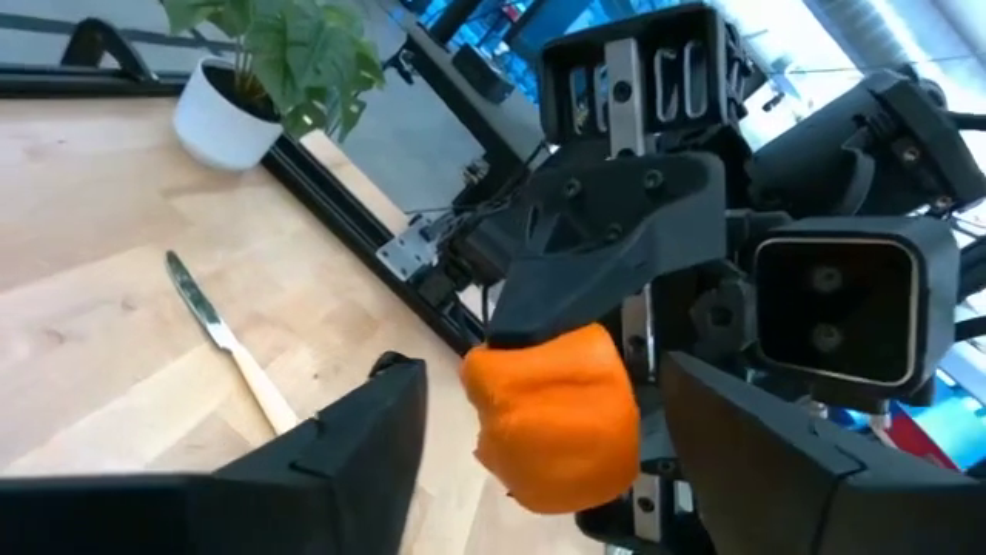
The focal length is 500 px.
What's the along-axis gap between the gripper tips and the knife at column 271, row 401? (Unit: m)

0.238 m

am i left of the knife at column 271, row 401
Answer yes or no.

no

